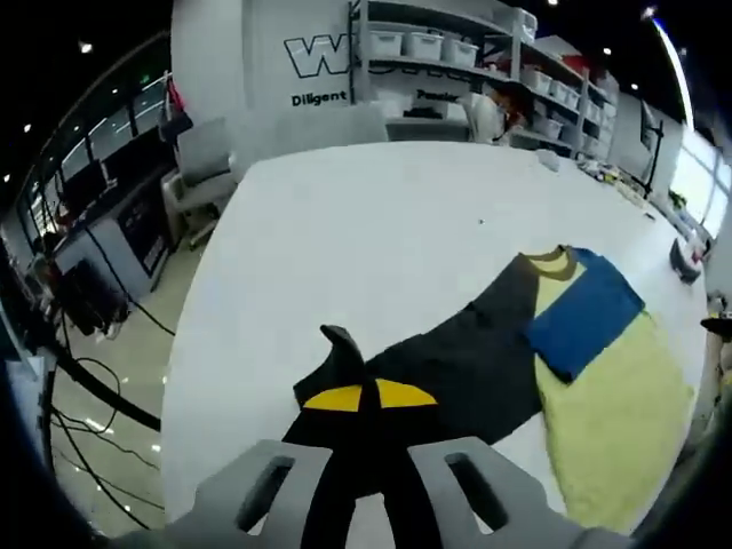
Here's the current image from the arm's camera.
Would you say the dark sleeve at (x=458, y=360) lies more than 30 cm from where the camera is?
No
Is the bench at (x=344, y=229) nearer to the camera than the spot at (x=248, y=100), or the other way round?
The bench at (x=344, y=229)
Which sits in front relative to the camera, the spot at (x=485, y=291) or the spot at (x=491, y=111)?
The spot at (x=485, y=291)
I want to know how far the spot at (x=257, y=212) is from the camera.
43.8 cm
From the camera, how far is the spot at (x=463, y=129)?
213.6 cm
Check the photo: how much farther is the spot at (x=486, y=195) than the spot at (x=523, y=253)?
14.7 cm
How far does the dark sleeve at (x=458, y=360) sit from the bench at (x=344, y=229)?
26.0 cm
What is the distance between the spot at (x=485, y=291) and the spot at (x=486, y=195), measured point to point?
30.7 cm
